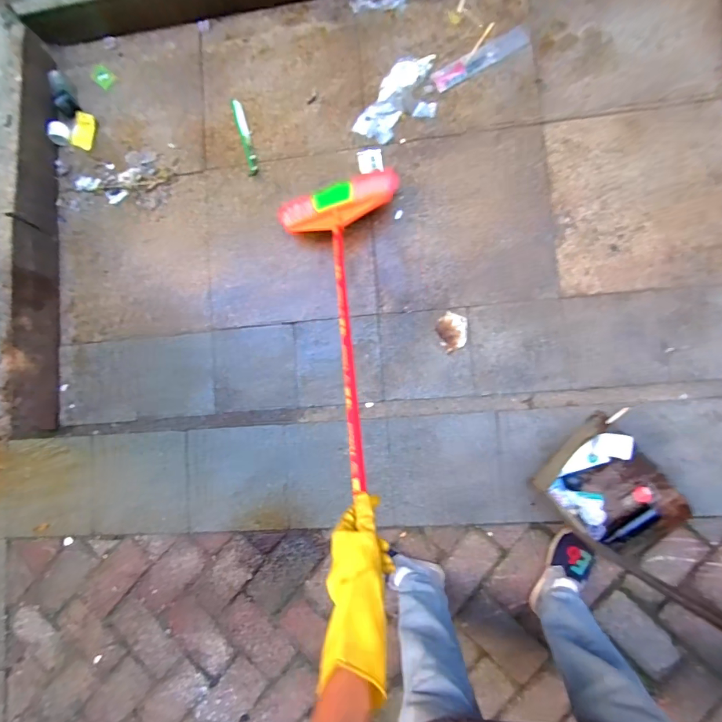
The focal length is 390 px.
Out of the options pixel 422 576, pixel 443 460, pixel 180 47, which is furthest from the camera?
pixel 180 47

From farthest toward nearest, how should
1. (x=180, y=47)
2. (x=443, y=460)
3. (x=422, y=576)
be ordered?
(x=180, y=47) → (x=443, y=460) → (x=422, y=576)

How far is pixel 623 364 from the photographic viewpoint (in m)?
1.040

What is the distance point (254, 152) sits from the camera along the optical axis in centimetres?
118.7

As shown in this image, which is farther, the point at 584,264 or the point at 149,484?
the point at 149,484

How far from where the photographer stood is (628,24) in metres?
1.089

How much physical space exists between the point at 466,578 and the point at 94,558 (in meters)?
1.082

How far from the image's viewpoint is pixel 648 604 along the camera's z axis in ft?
3.242

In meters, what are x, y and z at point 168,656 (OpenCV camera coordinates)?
(-0.555, 0.852, 1.114)

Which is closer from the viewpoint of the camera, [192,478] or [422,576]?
[422,576]

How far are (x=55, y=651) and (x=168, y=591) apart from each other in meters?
0.414

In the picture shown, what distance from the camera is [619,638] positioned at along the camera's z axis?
0.993m

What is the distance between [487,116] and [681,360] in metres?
0.861

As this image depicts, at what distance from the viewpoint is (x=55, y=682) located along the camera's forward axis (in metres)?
1.157

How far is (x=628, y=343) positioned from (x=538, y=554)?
611 millimetres

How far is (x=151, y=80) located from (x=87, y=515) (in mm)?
1399

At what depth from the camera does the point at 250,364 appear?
115.0 centimetres

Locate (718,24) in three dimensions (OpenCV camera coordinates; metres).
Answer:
(0.984, -0.926, 1.065)

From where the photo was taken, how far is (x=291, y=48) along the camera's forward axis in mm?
1221

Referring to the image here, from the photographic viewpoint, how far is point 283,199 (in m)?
1.158

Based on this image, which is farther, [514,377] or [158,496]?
[158,496]

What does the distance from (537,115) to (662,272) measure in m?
0.557

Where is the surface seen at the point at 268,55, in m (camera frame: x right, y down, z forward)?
(-0.293, -0.967, 1.225)
